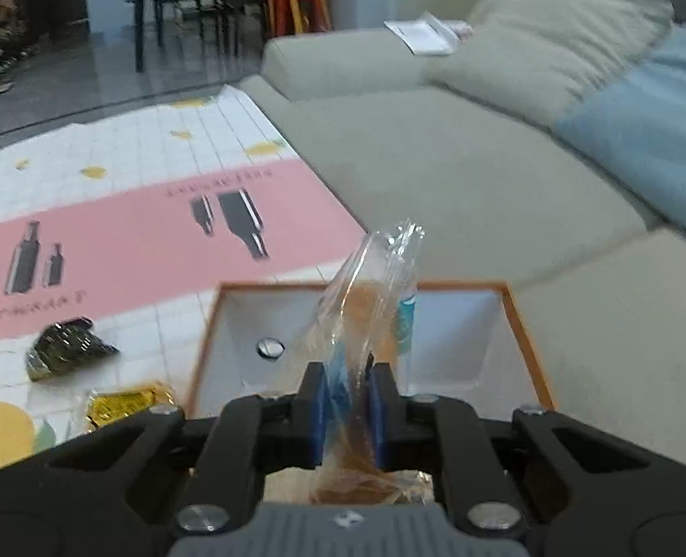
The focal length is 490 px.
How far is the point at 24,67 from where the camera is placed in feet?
10.991

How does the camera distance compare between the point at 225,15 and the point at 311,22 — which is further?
the point at 225,15

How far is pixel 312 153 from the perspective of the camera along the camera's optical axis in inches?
31.06

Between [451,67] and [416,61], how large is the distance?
149 mm

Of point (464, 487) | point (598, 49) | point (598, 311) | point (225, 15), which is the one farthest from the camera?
point (225, 15)

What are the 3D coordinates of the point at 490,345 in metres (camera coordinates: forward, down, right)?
(0.376, 0.054, 0.116)

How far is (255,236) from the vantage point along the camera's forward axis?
59.9cm

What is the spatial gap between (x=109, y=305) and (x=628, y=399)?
1.735ft

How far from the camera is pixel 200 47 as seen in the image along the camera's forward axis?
3.337 meters

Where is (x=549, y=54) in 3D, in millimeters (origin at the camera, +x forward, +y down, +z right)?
(848, -441, 408)

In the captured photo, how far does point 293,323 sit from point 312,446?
11.13 inches

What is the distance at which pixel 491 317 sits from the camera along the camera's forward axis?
36.5cm

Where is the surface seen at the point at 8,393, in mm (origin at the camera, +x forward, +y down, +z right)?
(390, 115, -322)

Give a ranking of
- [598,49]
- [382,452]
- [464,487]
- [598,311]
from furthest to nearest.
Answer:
[598,49] → [598,311] → [382,452] → [464,487]

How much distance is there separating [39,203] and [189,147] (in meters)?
0.281

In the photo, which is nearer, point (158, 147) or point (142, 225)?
point (142, 225)

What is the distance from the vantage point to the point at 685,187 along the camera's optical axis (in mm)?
560

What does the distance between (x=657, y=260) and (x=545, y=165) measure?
0.262m

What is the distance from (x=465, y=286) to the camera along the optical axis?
0.353 m

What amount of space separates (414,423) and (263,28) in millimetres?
3511

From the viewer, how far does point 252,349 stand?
38.6 centimetres

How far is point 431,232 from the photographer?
604 millimetres

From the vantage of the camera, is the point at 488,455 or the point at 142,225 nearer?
the point at 488,455
